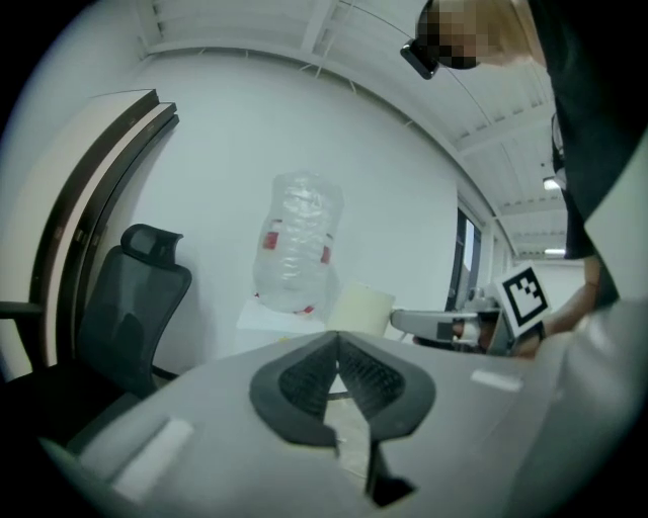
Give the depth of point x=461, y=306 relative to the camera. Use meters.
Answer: Somewhere near 2.07 meters.
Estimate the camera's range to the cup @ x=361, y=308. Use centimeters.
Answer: Its depth is about 18 centimeters.
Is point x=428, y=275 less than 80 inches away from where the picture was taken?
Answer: Yes
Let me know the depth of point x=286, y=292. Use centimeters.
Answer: Approximately 45 centimeters.
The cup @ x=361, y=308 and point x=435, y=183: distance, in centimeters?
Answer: 186 centimeters or so.
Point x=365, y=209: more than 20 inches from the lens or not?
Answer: Yes
